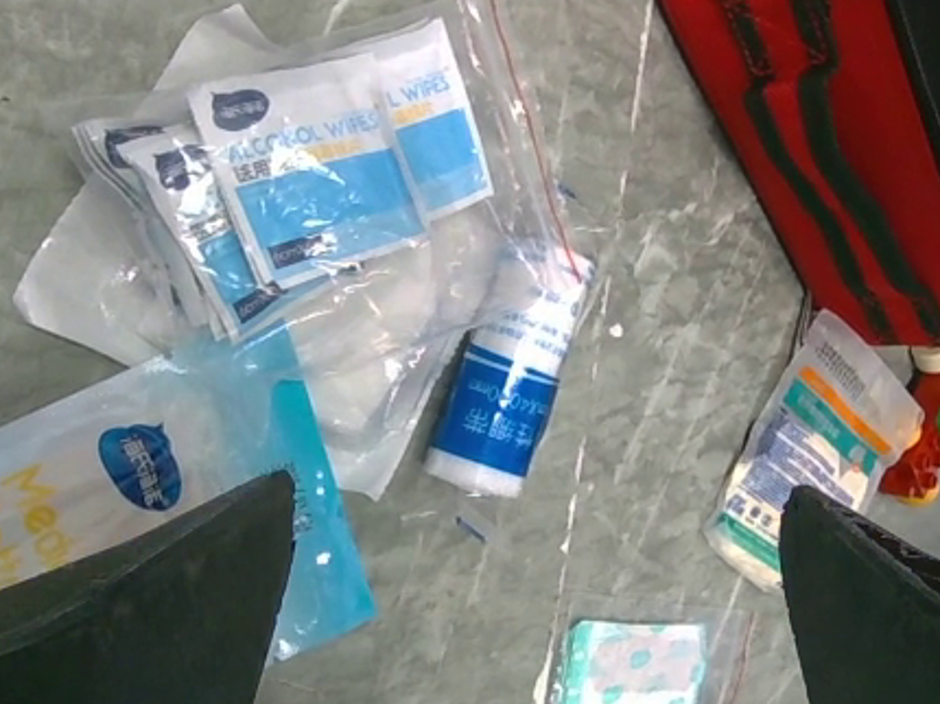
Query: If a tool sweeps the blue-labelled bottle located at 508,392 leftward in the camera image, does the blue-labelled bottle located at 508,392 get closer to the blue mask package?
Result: Yes.
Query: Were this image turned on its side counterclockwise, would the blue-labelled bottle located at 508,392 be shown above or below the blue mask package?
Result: Above.
